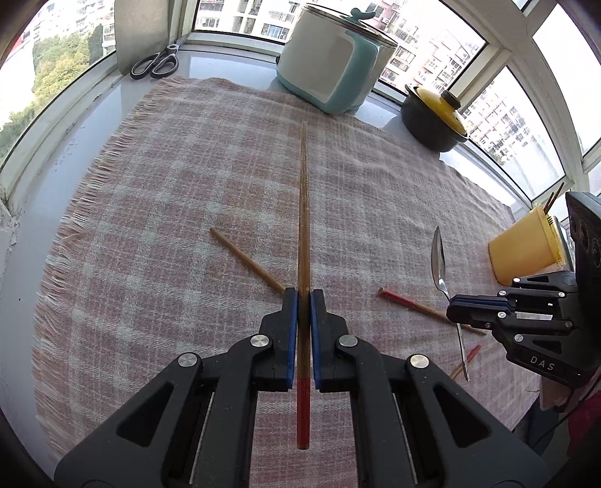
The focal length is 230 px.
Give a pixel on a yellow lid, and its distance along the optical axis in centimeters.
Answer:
(439, 105), 34.5 centimeters

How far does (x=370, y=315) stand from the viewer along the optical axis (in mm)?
197

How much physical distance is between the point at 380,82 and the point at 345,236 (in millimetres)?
460

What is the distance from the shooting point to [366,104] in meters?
0.402

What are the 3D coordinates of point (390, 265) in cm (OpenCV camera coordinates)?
(9.3, 3.0, 23.0)

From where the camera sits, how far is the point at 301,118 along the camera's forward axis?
292mm

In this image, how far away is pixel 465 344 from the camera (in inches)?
8.69

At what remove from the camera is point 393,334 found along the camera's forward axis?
0.195m

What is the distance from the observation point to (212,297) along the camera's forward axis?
0.523 ft

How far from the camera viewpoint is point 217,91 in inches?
10.52

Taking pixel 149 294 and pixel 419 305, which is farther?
pixel 419 305

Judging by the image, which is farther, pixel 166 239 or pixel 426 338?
pixel 426 338

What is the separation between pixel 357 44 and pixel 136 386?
0.405 m

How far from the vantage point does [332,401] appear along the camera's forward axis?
0.151m

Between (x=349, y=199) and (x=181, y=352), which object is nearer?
(x=181, y=352)

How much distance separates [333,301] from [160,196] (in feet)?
0.587

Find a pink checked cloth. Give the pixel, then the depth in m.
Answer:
[180,210], 0.179 m

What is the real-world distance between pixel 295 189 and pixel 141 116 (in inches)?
8.60

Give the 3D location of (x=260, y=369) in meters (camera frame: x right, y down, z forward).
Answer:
(-0.014, 0.045, 0.069)
